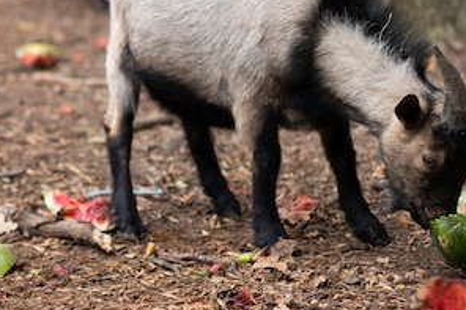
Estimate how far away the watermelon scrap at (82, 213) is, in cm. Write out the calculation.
Edge pixels: (42, 195), (111, 218)
Real size ≈ 40.3 cm
Size in the image = √((111 − 42)² + (218 − 195)²) = 73 px
Focal length ≈ 1050 px
Distance = focal length × real size ÷ size in the image = 1050 × 40.3 ÷ 73 = 579.7 cm
